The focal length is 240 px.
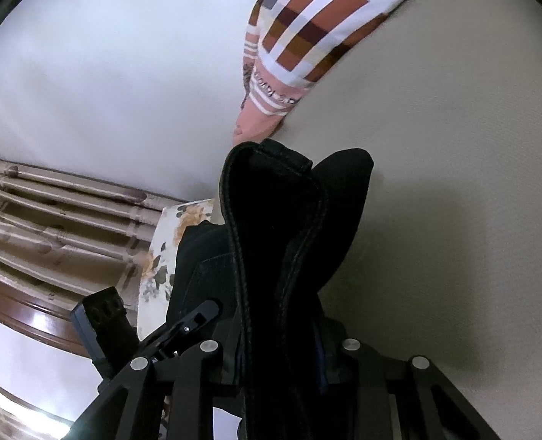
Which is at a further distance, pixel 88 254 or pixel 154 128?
pixel 88 254

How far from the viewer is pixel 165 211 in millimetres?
1002

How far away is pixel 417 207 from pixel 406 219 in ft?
0.042

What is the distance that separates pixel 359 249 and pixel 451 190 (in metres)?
0.090

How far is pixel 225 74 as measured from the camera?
528 millimetres

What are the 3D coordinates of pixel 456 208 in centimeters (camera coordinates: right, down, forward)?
(11.5, -1.0, 11.3)

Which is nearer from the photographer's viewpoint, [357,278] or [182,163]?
[357,278]

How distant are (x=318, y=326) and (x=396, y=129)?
0.574 ft

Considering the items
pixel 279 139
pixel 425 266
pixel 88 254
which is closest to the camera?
pixel 425 266

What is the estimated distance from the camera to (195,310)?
0.653 ft

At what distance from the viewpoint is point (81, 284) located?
32.49 inches

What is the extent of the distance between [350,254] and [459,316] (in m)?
0.108

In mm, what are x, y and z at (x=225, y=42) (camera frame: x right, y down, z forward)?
(-110, -427, 436)

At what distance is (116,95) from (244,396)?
835 millimetres

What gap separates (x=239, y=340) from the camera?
0.078 metres

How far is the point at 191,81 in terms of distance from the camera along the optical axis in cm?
54.8

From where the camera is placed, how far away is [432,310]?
110 millimetres

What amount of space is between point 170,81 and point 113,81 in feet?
0.647

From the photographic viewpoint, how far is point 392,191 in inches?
6.53

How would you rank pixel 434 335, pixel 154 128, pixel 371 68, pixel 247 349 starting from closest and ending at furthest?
pixel 247 349
pixel 434 335
pixel 371 68
pixel 154 128

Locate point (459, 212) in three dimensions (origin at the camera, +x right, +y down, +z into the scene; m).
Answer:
(0.115, -0.008, 0.110)

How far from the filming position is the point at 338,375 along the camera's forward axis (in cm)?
6.2
